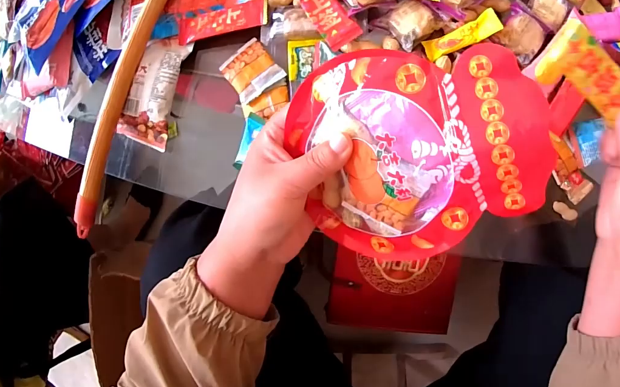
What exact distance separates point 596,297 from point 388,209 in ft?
0.645

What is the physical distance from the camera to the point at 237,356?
29.4 centimetres

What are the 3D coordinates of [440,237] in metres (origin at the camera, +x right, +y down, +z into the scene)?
(0.095, 0.034, 0.266)

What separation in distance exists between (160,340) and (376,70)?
275mm

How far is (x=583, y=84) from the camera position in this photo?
184mm

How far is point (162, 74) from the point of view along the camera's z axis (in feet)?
1.207

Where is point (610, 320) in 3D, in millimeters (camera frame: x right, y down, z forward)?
(235, 118, 224)

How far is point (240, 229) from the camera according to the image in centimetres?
26.9

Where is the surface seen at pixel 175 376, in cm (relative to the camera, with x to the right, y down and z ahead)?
(-12.6, 15.9, 28.5)

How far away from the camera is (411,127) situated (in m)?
0.231

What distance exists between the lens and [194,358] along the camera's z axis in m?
0.276

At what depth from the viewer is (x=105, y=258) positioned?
639 millimetres

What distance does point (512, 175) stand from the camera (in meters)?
0.212

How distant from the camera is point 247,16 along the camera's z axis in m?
0.347
